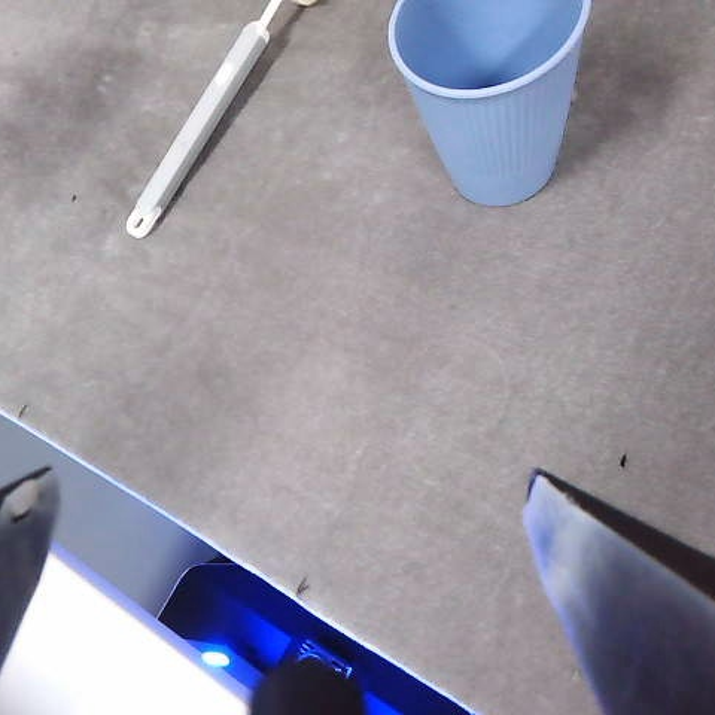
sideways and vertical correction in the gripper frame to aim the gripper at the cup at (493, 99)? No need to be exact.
8 cm to the right and 7 cm up.

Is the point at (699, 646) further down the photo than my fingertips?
Yes.

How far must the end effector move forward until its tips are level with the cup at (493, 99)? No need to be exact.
18 cm.

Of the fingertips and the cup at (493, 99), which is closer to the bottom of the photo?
The fingertips.

